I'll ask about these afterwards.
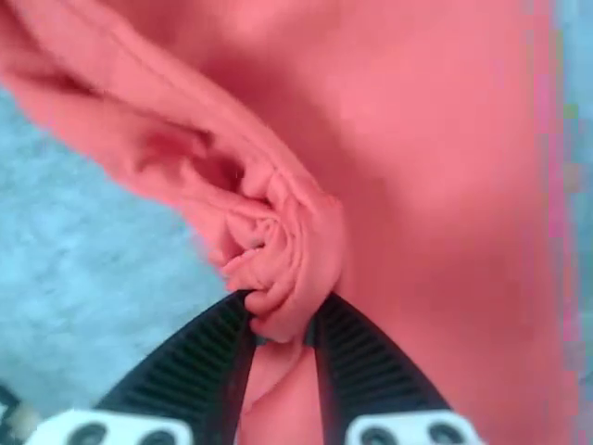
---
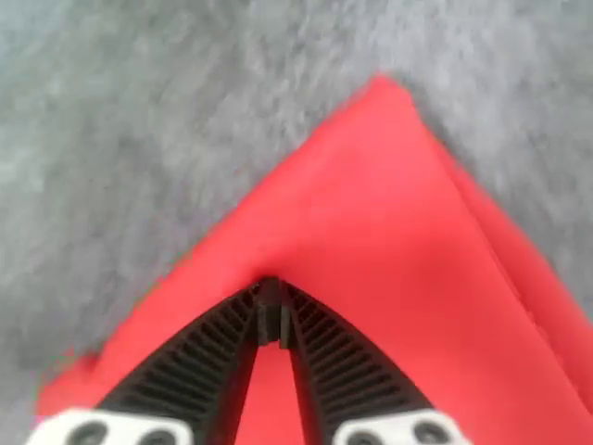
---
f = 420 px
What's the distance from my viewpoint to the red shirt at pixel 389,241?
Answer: About 129 mm.
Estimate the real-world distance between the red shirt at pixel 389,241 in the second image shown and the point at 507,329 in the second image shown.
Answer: About 51 mm.
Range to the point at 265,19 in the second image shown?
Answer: About 113 mm.
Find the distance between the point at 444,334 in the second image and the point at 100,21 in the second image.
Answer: About 139 mm.
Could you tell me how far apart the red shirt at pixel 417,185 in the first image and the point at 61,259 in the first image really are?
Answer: About 131 mm.
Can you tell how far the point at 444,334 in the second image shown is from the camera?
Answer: About 140 mm.
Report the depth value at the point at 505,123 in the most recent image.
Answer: About 123 mm.
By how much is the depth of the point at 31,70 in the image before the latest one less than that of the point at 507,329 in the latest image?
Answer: 25 mm.
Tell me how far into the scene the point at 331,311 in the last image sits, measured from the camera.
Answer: About 114 mm.
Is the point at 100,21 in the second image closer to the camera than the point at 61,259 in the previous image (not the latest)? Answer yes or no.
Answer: Yes.
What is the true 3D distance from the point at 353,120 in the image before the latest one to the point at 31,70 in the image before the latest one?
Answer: About 89 mm.
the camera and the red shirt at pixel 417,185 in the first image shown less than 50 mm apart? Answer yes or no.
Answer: No.
